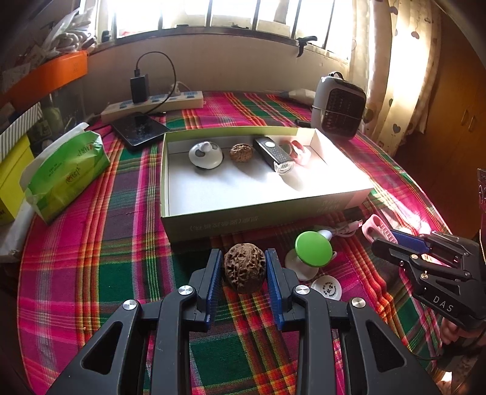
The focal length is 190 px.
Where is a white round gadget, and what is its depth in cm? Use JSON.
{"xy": [205, 155], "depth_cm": 22.0}
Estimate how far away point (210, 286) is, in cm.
8.2
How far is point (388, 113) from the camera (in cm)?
61.0
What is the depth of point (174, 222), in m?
0.137
